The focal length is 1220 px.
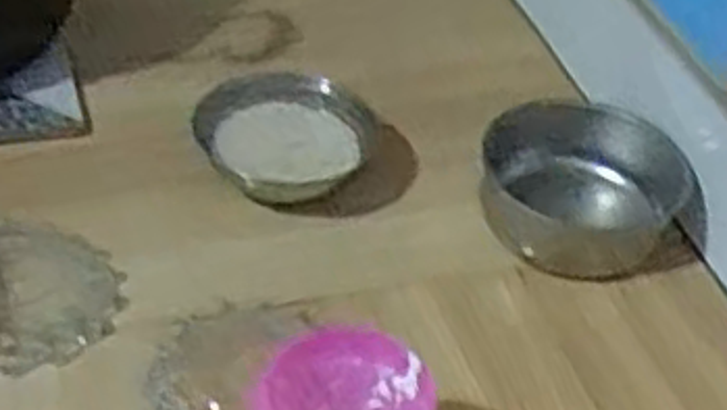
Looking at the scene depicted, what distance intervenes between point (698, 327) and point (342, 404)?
31.1 centimetres

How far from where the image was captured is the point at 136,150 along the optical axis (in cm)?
94.2

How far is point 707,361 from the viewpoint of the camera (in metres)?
0.886

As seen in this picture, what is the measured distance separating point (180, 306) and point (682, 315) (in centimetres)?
36.2

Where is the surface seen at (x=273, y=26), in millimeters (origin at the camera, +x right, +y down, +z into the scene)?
(-80, -160, 1108)

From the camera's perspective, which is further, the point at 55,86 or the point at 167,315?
the point at 55,86

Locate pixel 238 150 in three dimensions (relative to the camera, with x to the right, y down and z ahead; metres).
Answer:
(-0.092, -0.040, 0.911)

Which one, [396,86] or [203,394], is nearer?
[203,394]

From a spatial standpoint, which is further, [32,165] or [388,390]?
[32,165]

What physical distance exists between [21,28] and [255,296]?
27.8cm

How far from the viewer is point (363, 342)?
0.669 m

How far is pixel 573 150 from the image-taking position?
0.961 meters

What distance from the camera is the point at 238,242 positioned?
0.881 meters

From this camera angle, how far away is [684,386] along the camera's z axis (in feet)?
2.906

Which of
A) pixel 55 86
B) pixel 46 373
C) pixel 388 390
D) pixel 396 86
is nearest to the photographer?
pixel 388 390

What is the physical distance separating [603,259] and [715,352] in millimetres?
111

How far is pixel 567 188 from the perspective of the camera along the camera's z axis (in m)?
0.959

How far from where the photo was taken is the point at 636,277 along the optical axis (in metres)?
0.884

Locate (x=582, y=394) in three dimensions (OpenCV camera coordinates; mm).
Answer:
(161, 139, 891)

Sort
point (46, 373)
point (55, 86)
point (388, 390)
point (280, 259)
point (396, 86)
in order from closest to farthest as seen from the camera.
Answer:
point (388, 390) → point (46, 373) → point (280, 259) → point (55, 86) → point (396, 86)

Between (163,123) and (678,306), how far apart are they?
1.382 feet

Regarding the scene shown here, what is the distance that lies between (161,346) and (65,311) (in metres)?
0.072

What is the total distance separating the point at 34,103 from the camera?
3.184 feet
